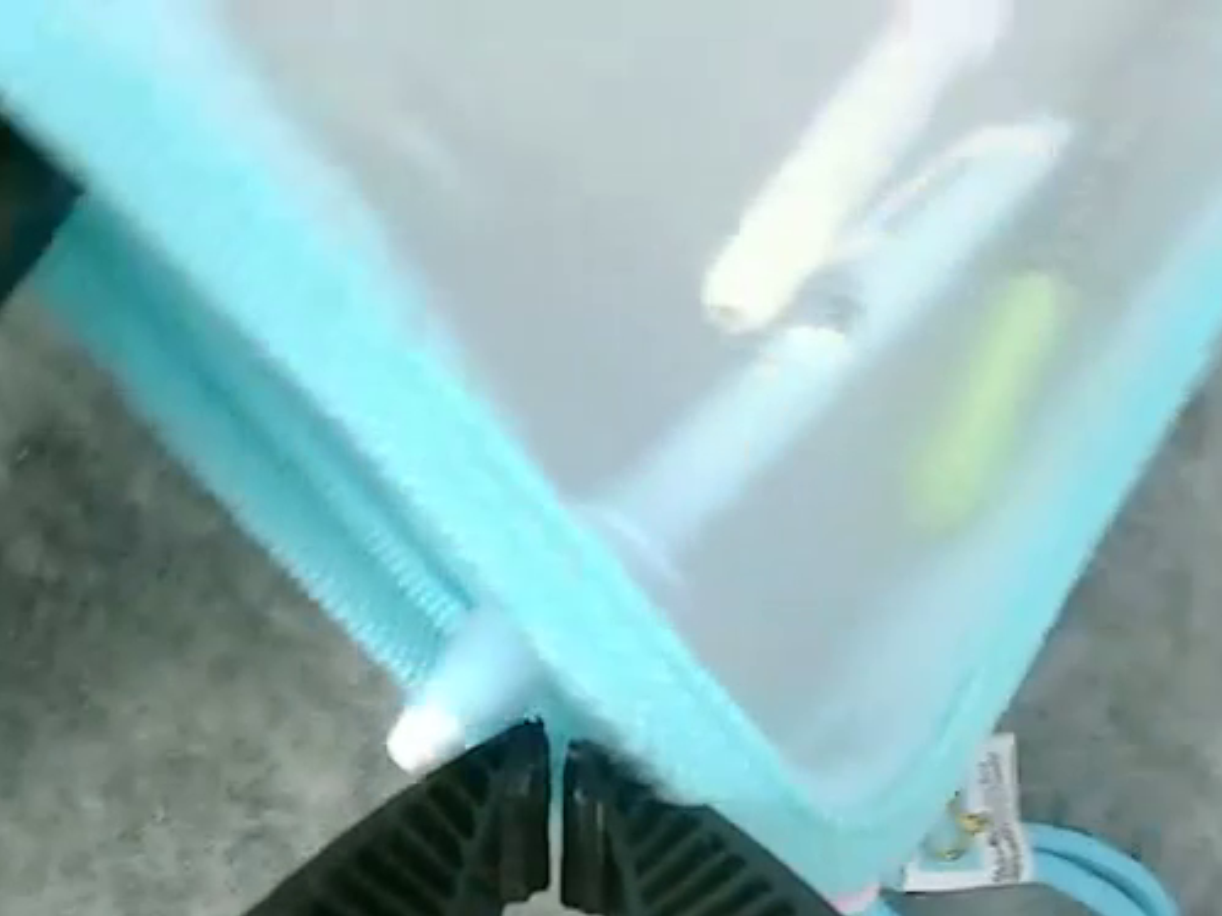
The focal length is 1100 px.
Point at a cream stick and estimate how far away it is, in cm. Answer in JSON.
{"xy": [831, 172], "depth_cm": 19.4}
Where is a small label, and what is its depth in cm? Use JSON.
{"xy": [970, 833], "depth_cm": 21.3}
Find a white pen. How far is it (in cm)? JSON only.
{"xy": [819, 368], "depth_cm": 19.4}
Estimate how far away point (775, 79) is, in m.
0.191
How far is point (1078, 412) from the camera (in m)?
0.198
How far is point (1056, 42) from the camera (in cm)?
20.1
